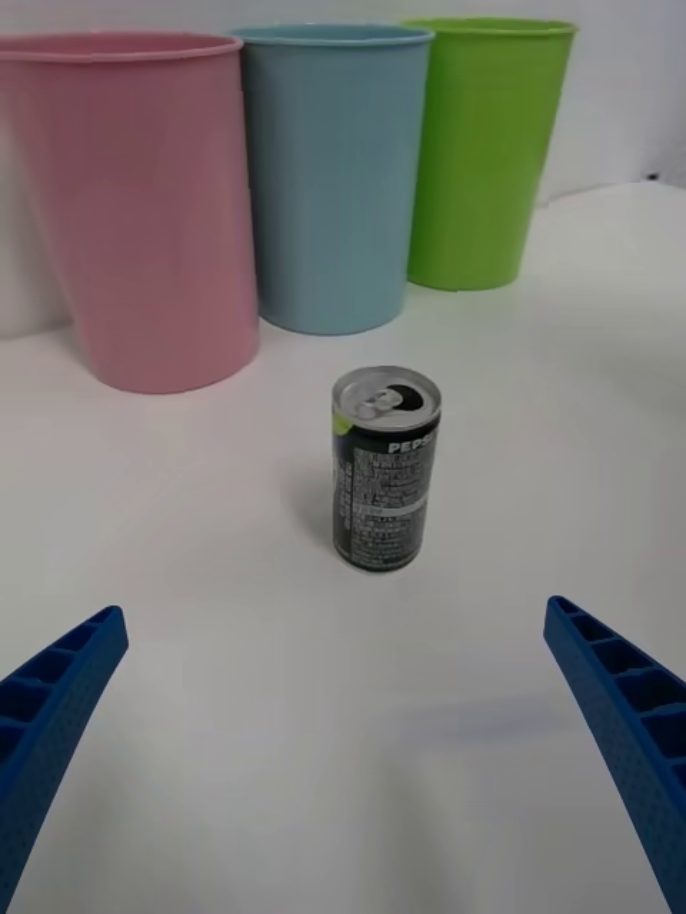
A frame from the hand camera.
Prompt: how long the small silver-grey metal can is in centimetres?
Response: Looks like 11.3 centimetres.

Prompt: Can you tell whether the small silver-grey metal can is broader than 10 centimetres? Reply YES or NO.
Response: NO.

